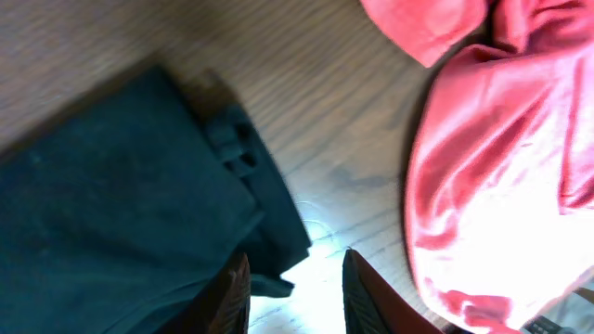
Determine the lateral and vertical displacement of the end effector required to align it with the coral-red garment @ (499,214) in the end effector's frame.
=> right 171 mm, then down 70 mm
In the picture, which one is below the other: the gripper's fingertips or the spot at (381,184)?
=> the gripper's fingertips
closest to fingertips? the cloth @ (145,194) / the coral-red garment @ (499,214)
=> cloth
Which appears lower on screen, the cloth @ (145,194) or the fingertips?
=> the fingertips
